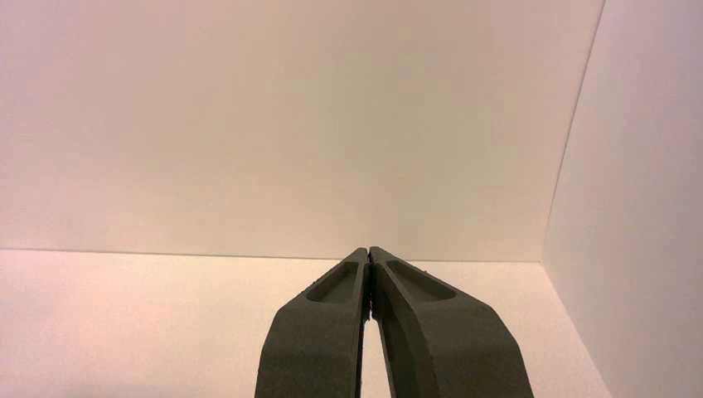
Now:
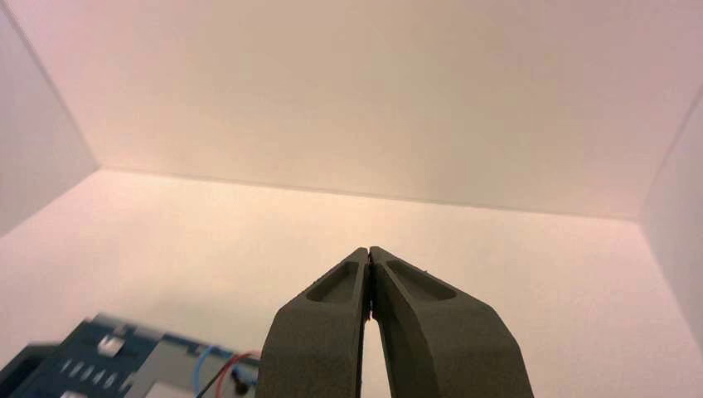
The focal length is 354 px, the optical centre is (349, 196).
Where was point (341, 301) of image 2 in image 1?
on the gripper
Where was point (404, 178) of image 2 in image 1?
[330, 238]
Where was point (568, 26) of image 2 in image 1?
[455, 98]
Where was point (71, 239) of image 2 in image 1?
out of view
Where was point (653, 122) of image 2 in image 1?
[535, 175]
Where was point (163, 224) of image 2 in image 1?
[67, 307]
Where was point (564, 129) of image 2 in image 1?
[466, 185]
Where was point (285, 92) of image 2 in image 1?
[206, 161]
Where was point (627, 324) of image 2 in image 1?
[541, 362]
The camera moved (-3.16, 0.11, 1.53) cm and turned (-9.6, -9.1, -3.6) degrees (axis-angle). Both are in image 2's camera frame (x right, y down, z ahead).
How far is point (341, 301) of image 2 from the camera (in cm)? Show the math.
In image 1: it moves with the camera, so can't triangulate
Estimated depth ≈ 8.9 cm
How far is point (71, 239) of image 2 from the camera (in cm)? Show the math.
In image 1: out of view, so can't triangulate
Estimated depth ≈ 65.5 cm
